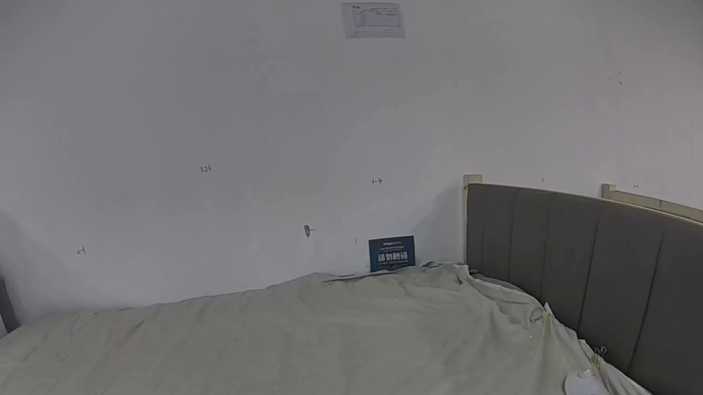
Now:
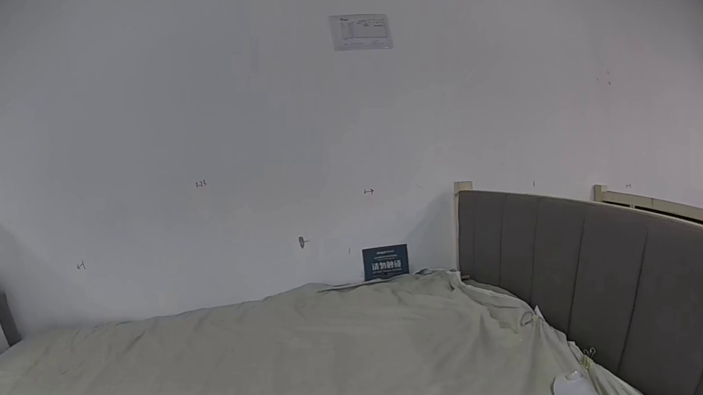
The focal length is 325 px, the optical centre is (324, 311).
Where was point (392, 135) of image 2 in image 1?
[402, 125]
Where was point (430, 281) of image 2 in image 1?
[438, 274]
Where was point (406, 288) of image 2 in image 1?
[413, 281]
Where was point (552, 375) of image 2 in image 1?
[563, 372]
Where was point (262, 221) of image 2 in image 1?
[268, 209]
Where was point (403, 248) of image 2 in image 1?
[410, 240]
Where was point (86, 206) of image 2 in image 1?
[88, 191]
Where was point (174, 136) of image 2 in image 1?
[180, 121]
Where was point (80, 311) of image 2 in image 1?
[80, 298]
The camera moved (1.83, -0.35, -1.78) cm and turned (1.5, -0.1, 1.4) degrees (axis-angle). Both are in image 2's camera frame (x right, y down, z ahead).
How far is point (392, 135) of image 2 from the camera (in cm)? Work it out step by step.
In image 1: (402, 125)
Lens distortion: too large to triangulate
Estimated depth: about 107.2 cm
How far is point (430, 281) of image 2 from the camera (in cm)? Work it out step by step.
In image 1: (438, 274)
Lens distortion: small
With the camera's turn undone = (438, 274) rotated by (-1.5, 0.1, -1.4) degrees = (437, 280)
Disparity in x = 437 - 430 = 7 px, too small to triangulate
Estimated depth: about 104.9 cm
